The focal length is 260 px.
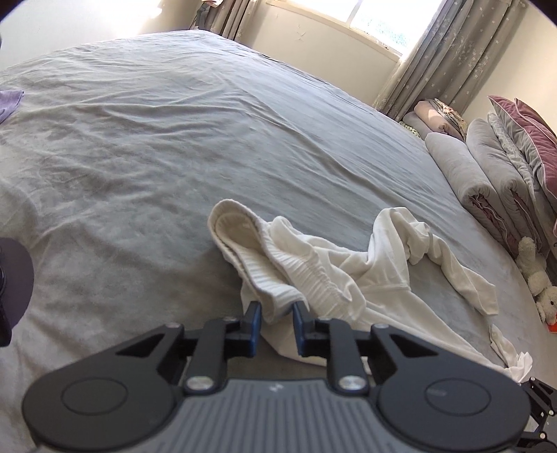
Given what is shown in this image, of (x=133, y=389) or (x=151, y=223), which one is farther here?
(x=151, y=223)

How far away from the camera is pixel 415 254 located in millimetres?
308

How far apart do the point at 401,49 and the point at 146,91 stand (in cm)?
248.5

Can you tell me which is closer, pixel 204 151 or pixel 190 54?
pixel 204 151

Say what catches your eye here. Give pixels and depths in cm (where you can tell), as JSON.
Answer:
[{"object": "waistband", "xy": [278, 296], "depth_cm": 14.8}, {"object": "white plush toy", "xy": [536, 275]}]

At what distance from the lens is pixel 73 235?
0.500 ft

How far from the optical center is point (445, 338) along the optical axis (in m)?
0.234

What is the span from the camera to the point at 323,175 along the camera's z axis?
1.230 ft

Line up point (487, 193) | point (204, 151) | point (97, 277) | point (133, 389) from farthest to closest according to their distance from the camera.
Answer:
point (487, 193), point (204, 151), point (97, 277), point (133, 389)

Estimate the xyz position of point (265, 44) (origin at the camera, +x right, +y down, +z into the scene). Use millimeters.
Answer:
(-117, -1680, 1969)

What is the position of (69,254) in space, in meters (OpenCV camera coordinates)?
(-0.149, 0.017, 0.142)

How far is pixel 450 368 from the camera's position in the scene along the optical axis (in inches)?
2.19

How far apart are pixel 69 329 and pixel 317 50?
2512 mm

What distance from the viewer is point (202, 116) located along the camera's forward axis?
362mm

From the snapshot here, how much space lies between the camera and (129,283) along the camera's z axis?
14.9cm

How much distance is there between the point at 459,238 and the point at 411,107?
2007 millimetres

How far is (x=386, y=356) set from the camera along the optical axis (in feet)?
0.236

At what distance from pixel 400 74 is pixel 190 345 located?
95.28 inches
